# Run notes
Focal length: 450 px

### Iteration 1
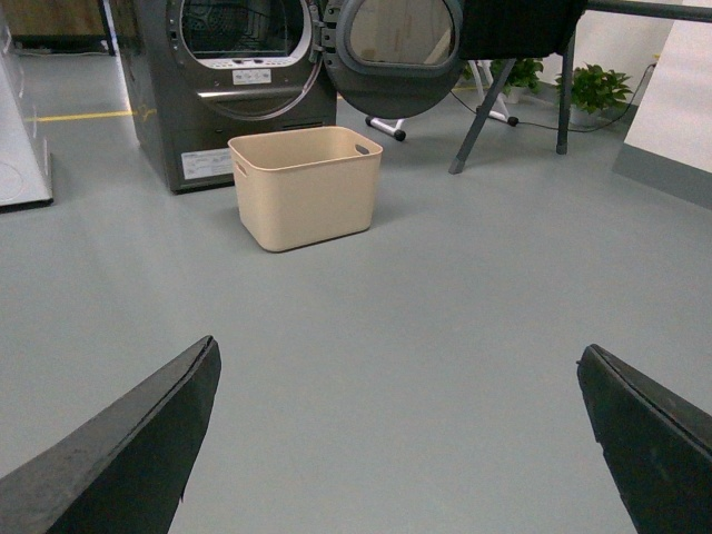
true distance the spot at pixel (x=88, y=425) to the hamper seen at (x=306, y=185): 108 cm
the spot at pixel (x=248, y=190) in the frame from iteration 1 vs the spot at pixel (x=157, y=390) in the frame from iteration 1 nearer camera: the spot at pixel (x=157, y=390) in the frame from iteration 1
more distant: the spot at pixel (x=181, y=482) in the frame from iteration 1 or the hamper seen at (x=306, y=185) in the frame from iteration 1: the hamper seen at (x=306, y=185) in the frame from iteration 1

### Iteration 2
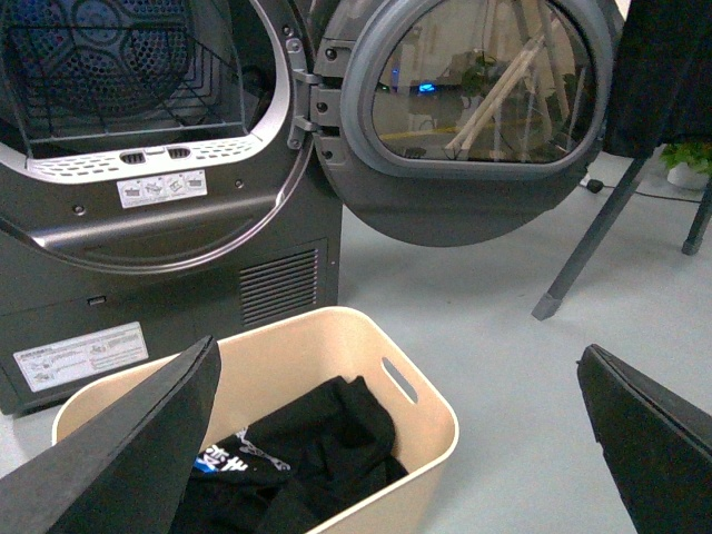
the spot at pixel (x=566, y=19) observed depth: 69 cm
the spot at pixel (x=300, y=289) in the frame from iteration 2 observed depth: 83 cm
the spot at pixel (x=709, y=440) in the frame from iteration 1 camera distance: 7 cm
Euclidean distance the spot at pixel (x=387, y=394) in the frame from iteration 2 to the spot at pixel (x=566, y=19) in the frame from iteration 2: 64 cm
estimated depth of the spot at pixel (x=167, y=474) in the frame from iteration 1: 8 cm
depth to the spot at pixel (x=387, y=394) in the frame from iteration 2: 57 cm
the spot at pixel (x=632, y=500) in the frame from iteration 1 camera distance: 9 cm
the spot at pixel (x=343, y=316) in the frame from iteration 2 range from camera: 61 cm
